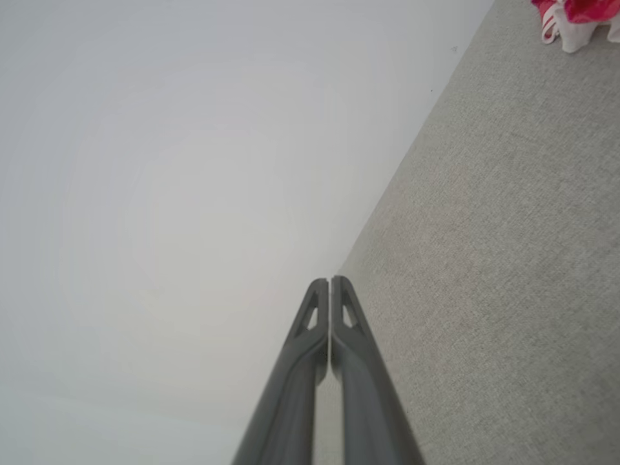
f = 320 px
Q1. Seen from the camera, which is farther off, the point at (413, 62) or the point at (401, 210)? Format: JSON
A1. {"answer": "point at (413, 62)"}

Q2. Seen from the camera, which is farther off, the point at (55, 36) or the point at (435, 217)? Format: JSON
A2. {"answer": "point at (55, 36)"}

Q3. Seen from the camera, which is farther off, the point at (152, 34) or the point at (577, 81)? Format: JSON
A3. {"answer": "point at (152, 34)"}

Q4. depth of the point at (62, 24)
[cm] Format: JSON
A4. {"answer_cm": 44.9}

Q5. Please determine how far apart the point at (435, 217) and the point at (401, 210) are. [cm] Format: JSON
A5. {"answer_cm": 6.9}

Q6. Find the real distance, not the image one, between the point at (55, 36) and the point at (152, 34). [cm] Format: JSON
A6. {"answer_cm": 13.3}

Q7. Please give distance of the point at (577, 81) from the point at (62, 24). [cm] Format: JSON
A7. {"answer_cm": 61.1}

